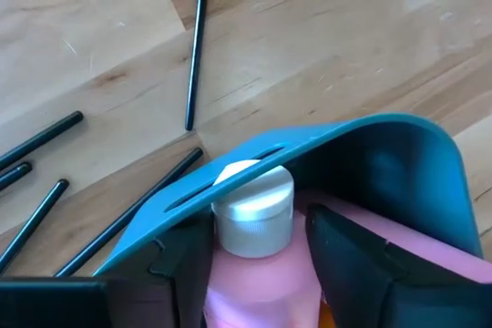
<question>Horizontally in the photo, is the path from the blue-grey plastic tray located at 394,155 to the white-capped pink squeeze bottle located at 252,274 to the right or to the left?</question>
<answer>Left.</answer>
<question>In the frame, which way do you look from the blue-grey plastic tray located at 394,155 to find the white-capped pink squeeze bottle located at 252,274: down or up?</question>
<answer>Down.</answer>
